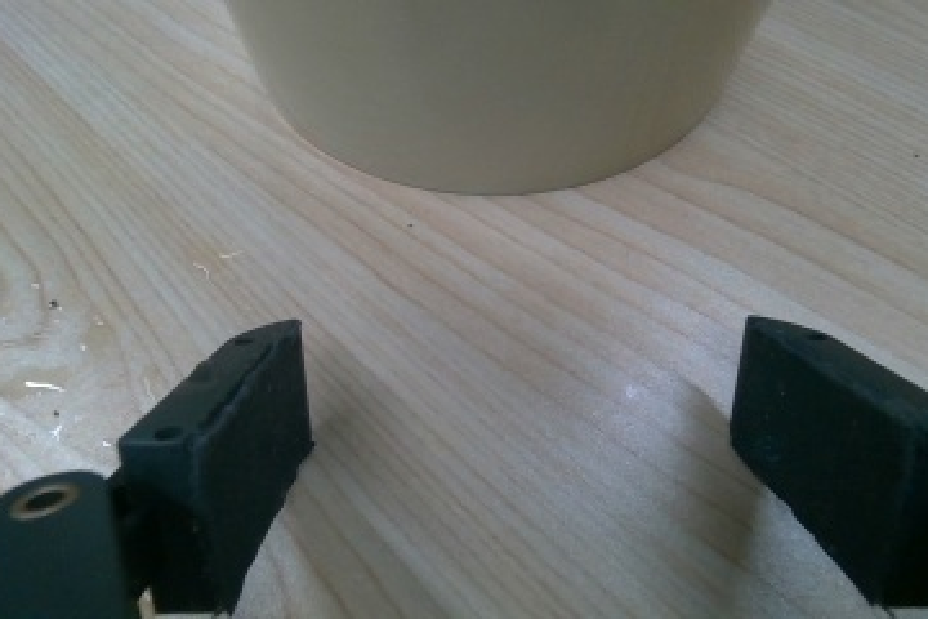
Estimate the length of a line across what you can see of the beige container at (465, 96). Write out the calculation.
Real span ≈ 10.5 cm
Edge pixels: (271, 96), (715, 96)
Span in the image = 715 - 271 = 444 px
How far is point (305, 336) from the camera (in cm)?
11.1
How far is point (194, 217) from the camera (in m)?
0.127
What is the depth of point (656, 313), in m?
0.115
